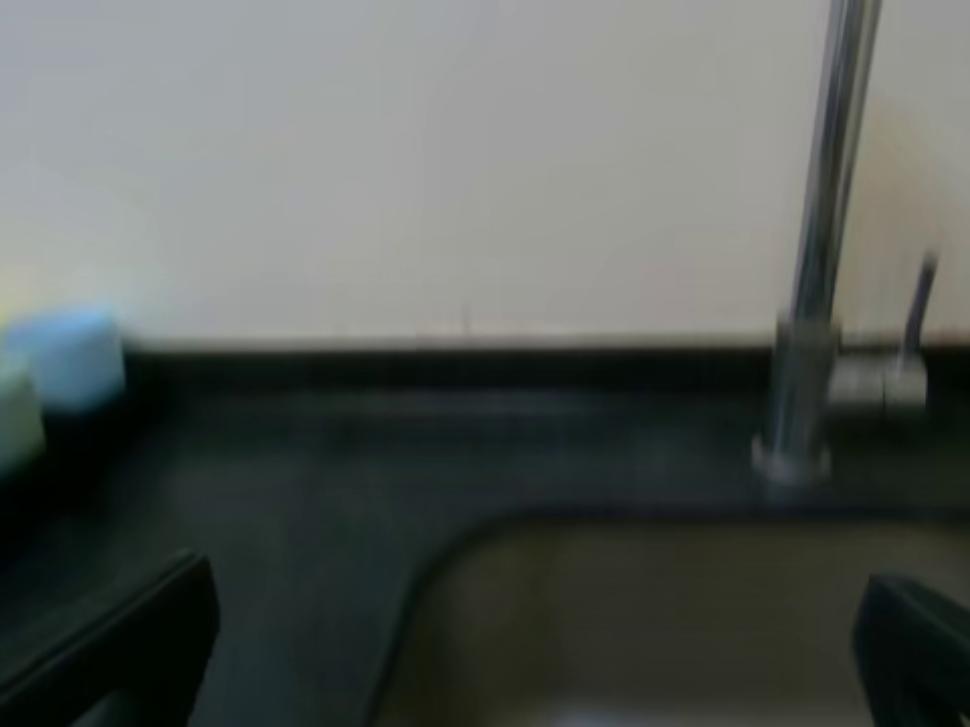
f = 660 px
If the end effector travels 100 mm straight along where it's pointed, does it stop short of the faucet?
Yes

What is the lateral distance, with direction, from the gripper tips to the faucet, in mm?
Lining my fingers up with the faucet takes a sideways move of 132 mm right.

